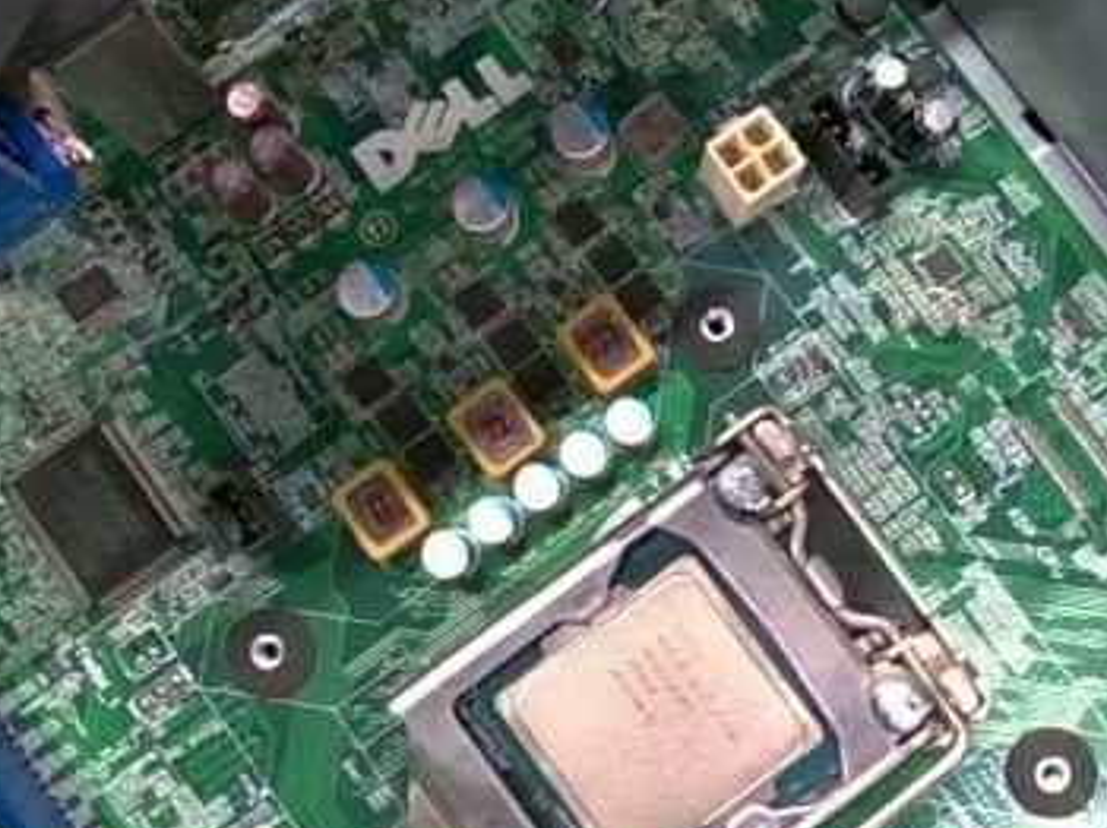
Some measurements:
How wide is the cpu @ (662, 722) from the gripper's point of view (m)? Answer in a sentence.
The cpu @ (662, 722) is roughly 0.031 metres across.
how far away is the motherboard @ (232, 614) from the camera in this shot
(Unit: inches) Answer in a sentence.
Looking through the camera, the motherboard @ (232, 614) is about 6.7 inches away.
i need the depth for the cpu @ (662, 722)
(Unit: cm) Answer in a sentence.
The cpu @ (662, 722) is at a depth of 16.4 centimetres.
